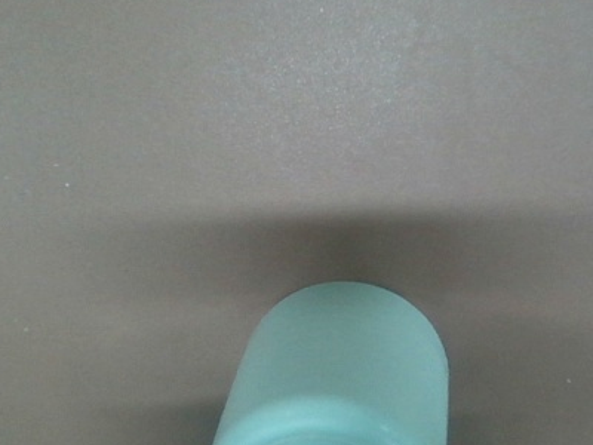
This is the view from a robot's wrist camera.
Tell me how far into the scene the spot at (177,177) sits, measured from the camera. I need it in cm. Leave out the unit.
20.5
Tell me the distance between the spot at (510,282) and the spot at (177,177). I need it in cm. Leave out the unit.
12.2
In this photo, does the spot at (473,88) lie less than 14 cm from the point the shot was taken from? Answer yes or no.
no
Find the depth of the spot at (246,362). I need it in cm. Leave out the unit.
17.7
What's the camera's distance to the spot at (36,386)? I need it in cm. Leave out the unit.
22.2
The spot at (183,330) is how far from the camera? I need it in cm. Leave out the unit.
21.2
